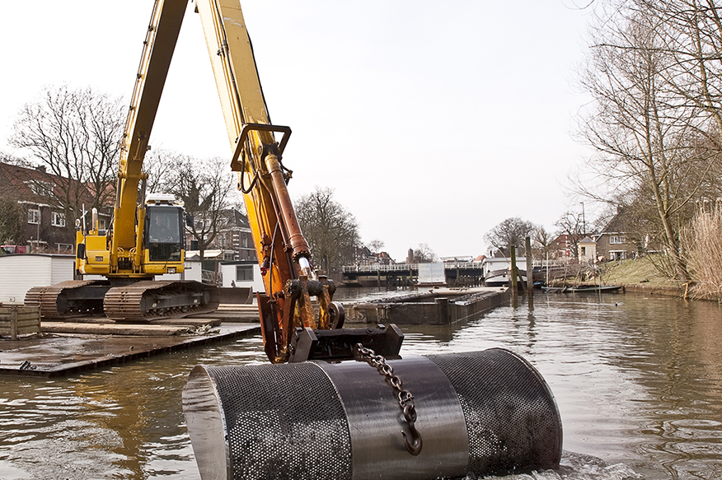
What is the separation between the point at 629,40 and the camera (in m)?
25.1

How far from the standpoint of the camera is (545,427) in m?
4.73

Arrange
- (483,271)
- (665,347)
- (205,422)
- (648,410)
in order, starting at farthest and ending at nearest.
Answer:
(483,271) → (665,347) → (648,410) → (205,422)

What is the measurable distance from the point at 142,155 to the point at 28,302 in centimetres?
584

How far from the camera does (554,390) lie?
8965 millimetres

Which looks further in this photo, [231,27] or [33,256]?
[33,256]

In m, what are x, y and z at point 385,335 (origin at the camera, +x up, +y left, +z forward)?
(-0.76, -0.18, 5.63)

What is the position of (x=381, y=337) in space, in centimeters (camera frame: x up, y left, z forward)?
(-78, -14, 565)

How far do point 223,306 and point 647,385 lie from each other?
1421 cm

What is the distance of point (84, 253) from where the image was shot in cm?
1762

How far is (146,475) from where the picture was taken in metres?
5.01

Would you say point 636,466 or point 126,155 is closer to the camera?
point 636,466

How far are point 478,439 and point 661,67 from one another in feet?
38.0

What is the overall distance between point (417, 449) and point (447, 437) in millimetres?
257

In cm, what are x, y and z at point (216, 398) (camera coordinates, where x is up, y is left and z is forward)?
(-91, 83, 391)

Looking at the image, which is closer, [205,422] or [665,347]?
[205,422]

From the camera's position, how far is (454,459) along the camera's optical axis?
4.34 metres

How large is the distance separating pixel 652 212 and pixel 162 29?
34.7 metres

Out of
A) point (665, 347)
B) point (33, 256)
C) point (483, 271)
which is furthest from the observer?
point (483, 271)

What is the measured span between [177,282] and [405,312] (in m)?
6.89

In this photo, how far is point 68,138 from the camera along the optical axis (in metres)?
42.4

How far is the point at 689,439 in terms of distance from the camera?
6390mm

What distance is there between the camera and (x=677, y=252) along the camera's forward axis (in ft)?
125
